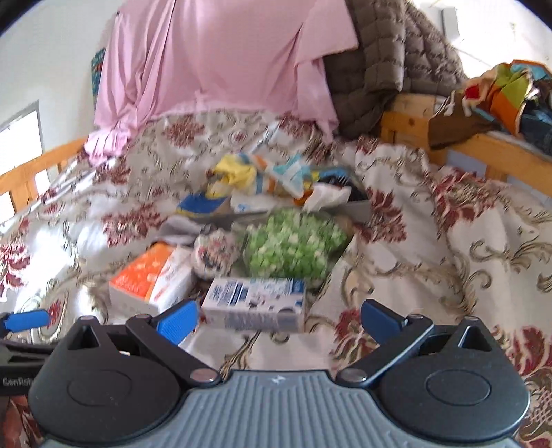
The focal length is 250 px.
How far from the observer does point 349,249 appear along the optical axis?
331 mm

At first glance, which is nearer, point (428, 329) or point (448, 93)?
point (428, 329)

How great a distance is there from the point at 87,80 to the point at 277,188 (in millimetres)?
1408

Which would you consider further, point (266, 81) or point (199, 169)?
point (266, 81)

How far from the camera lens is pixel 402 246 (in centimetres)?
36.5

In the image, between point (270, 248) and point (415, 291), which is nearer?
point (415, 291)

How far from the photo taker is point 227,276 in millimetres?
342

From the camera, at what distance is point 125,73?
2.928 ft

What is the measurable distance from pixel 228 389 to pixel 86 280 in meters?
0.350

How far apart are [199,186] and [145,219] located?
0.205m

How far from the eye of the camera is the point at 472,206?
0.939 feet

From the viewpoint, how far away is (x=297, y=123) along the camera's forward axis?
798 mm

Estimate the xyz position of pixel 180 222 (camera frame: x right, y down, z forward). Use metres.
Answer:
(-0.164, -0.027, 0.401)

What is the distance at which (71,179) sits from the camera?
52.7 cm

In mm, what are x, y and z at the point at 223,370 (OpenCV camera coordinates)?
(-56, 130, 225)

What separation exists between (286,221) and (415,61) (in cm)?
79.1

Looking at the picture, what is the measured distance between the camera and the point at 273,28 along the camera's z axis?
0.891m

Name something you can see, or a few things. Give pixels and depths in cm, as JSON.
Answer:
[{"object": "blue-and-white carton", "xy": [253, 303], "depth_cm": 27.2}, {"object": "orange box", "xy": [148, 279], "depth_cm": 27.8}]
